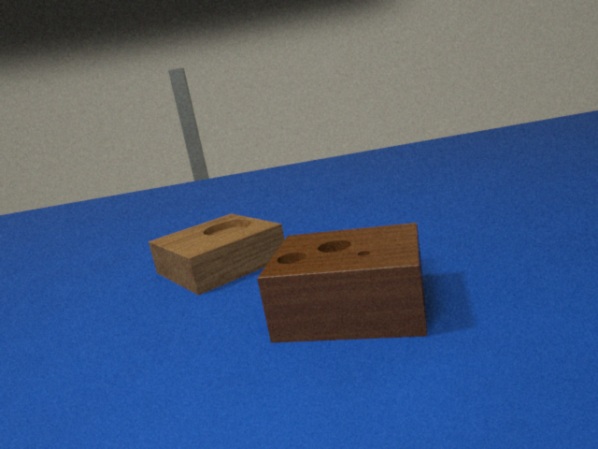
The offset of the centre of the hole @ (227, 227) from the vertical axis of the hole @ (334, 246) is 17 cm.
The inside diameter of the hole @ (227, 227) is 5 cm.
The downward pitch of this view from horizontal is 16°.
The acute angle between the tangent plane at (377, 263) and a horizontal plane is 1°.
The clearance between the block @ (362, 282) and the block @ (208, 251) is 7 cm.
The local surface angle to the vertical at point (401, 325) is 0°.
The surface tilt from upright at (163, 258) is 0°.
